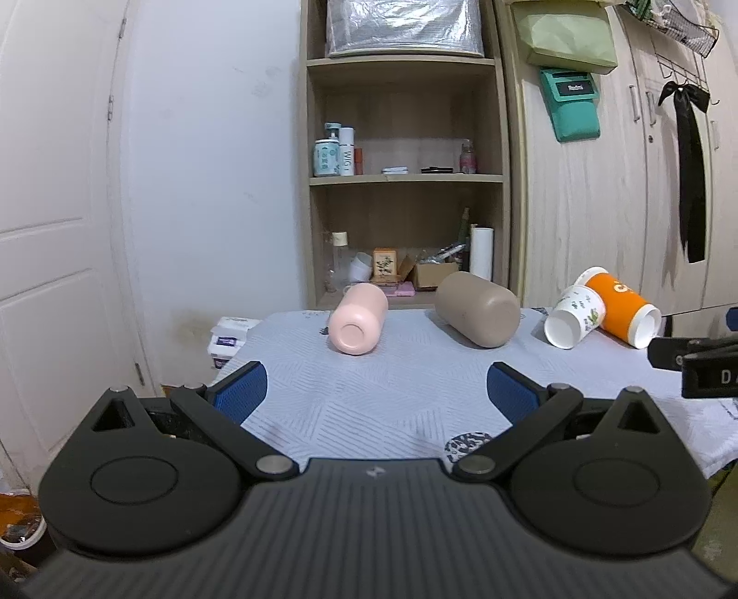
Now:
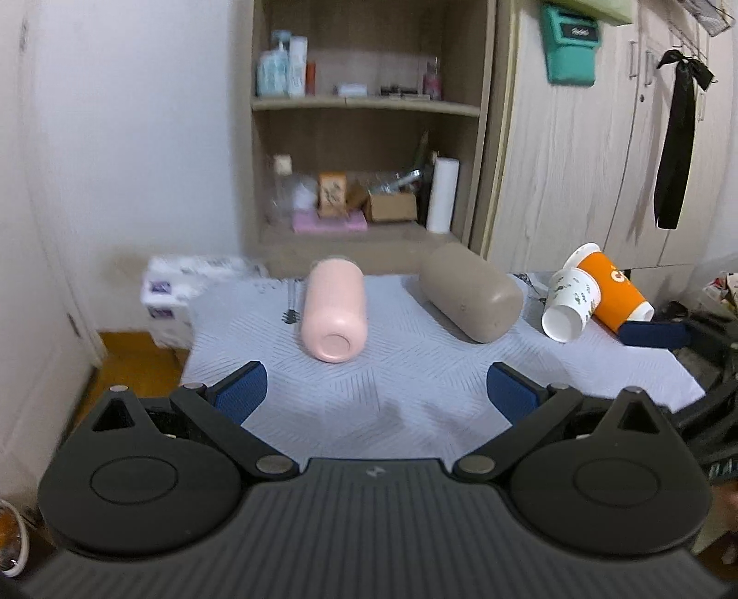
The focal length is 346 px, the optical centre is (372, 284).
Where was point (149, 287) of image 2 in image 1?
[216, 340]
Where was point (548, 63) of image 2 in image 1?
[553, 123]
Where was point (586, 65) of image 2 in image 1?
[589, 117]
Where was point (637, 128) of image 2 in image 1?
[652, 169]
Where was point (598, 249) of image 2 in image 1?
[603, 271]
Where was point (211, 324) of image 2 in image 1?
[262, 333]
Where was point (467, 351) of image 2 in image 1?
[472, 355]
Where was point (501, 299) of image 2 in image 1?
[496, 303]
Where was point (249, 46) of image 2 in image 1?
[305, 133]
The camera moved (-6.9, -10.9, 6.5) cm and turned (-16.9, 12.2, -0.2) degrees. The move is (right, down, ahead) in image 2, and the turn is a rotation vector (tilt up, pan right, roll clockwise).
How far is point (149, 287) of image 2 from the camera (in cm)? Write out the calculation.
Same point in image 1: (216, 340)
Lens distortion: too large to triangulate
Estimated depth: about 78.3 cm
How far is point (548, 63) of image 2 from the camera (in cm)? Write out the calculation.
Same point in image 1: (553, 123)
Lens distortion: too large to triangulate
Estimated depth: about 52.3 cm
